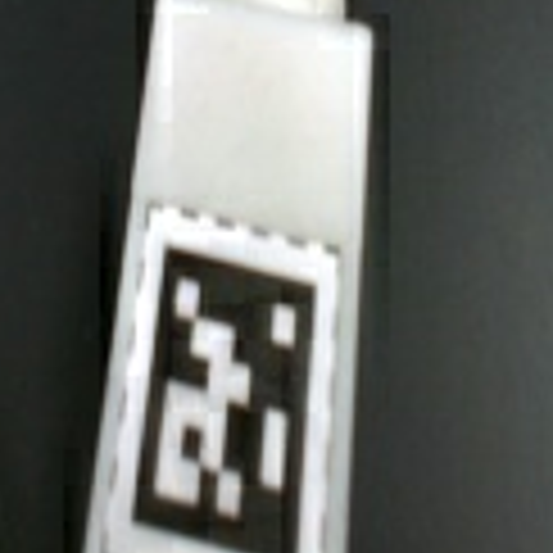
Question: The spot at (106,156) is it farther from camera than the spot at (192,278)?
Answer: Yep.

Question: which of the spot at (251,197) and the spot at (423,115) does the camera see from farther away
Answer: The spot at (423,115).

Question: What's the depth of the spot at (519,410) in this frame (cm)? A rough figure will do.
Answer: Estimated at 12 centimetres.

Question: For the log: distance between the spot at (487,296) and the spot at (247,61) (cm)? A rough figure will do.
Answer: Close to 5 centimetres.

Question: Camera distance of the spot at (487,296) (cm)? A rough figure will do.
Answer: The spot at (487,296) sits about 12 centimetres away.

